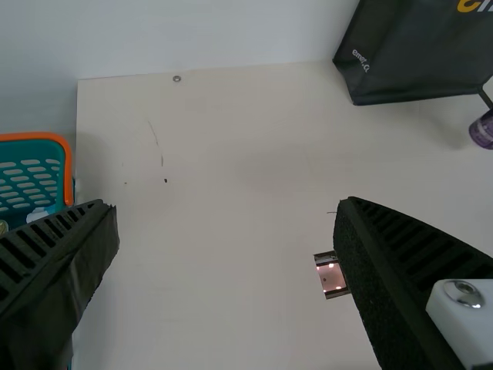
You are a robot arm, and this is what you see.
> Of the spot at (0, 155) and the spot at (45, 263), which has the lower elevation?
the spot at (0, 155)
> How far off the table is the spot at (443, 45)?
110 mm
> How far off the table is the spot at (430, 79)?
38 mm
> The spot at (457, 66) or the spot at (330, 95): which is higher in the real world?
the spot at (457, 66)
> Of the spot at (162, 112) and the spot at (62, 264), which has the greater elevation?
the spot at (62, 264)
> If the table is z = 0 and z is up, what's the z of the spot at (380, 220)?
322 mm
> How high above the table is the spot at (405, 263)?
334 mm
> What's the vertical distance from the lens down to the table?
411 mm
